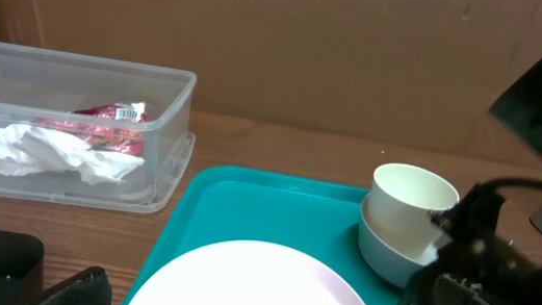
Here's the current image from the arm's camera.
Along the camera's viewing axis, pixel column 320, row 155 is 53.6 cm out.
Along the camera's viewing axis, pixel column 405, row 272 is 29.2 cm out.
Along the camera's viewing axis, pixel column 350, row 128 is 61.4 cm out.
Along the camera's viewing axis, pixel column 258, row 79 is 59.0 cm out.
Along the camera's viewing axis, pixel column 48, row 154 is 33.8 cm out.
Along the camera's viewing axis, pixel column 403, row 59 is 55.0 cm out.
